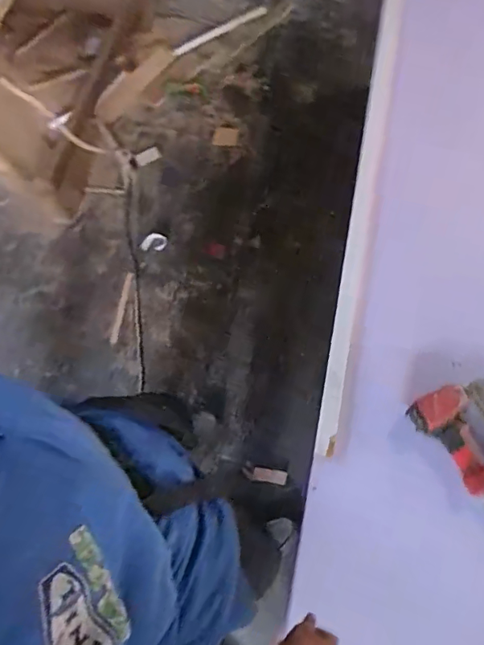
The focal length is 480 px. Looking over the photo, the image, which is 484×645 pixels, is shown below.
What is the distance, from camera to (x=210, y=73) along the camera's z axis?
6.097 feet

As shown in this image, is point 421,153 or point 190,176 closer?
point 190,176

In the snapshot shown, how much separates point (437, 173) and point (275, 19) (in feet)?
2.92

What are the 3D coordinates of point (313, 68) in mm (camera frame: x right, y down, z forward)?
(279, -969, 1831)

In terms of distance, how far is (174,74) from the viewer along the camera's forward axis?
74.62 inches

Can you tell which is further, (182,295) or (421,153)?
(421,153)

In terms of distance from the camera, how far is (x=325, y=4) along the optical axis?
1894 mm

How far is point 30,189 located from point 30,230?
0.21 metres

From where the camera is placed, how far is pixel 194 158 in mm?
1753

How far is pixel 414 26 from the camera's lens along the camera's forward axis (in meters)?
1.58

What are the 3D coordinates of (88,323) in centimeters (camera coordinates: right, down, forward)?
(-48.3, 0.4, 158.3)

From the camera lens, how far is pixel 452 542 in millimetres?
882

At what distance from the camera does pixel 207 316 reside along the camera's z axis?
1.60 meters

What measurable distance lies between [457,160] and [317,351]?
40.21 inches

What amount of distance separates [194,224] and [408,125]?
952 millimetres

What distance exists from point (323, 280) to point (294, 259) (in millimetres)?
128

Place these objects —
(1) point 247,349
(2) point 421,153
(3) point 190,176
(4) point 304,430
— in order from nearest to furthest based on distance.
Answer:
(4) point 304,430 < (1) point 247,349 < (3) point 190,176 < (2) point 421,153

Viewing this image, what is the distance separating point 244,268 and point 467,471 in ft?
3.33

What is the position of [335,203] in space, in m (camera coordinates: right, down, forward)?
(0.342, -0.430, 1.718)

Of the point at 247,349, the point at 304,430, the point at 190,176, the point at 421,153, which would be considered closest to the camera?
the point at 304,430

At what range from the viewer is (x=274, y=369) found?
151.2 cm

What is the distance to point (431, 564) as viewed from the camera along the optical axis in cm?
88.1

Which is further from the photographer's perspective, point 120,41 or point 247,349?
point 120,41
